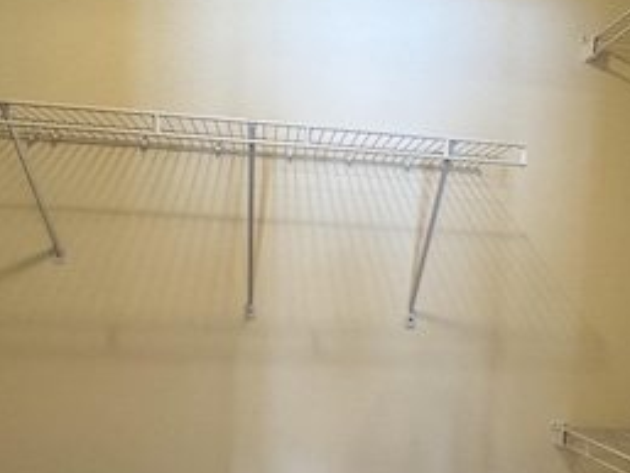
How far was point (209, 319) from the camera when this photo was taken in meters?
1.55

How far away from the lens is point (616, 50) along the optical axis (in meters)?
1.70

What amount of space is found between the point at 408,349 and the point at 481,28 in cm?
95

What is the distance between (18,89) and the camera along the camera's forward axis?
1609 millimetres

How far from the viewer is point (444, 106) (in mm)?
1661

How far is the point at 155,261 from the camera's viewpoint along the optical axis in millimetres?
1570

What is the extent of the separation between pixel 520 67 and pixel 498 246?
521mm

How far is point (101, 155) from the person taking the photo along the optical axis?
5.26ft

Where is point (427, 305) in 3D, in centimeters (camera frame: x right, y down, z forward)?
(34, 22, 159)

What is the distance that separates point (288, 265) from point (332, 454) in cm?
56

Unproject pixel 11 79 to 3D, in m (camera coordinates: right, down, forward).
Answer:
(-0.76, -0.36, 1.61)

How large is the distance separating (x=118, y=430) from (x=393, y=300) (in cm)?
86

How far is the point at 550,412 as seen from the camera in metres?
1.55

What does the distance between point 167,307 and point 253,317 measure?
0.23 meters

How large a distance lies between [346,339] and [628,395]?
0.92m

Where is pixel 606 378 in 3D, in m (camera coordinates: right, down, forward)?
(0.92, 0.45, 1.57)

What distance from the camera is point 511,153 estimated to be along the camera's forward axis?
1633 mm

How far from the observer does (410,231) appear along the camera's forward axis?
5.28ft
